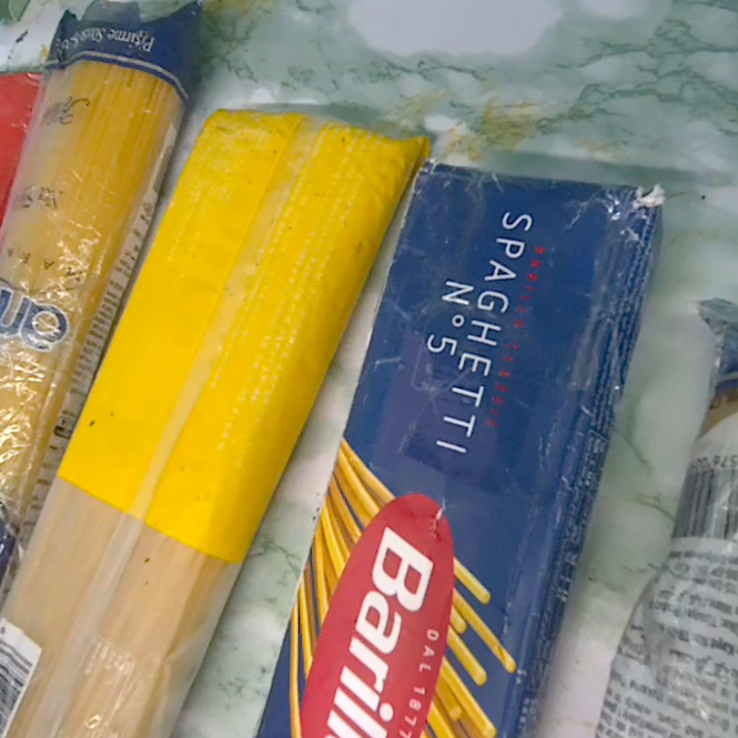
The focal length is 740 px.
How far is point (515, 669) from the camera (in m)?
0.185
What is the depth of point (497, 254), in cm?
21.2
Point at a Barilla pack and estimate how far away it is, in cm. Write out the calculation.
Position in the image: (420, 536)
Edge pixels: (297, 594), (546, 662)
Apparent size = √((546 - 297)² + (662 - 594)²) = 258 px
Actual size ≈ 6.6 cm
Distance = focal length × actual size / apparent size = 740 × 6.6 / 258 = 18.9 cm
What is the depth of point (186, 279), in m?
0.256
